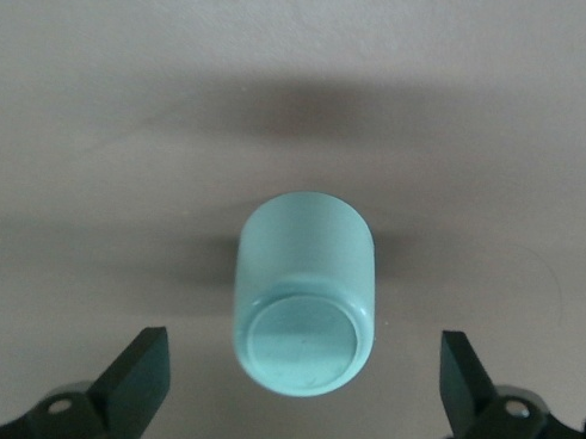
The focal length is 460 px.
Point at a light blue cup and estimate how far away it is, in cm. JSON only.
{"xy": [303, 323], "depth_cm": 17.3}
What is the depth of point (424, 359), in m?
0.279
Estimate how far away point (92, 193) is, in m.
0.240
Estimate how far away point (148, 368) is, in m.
0.134
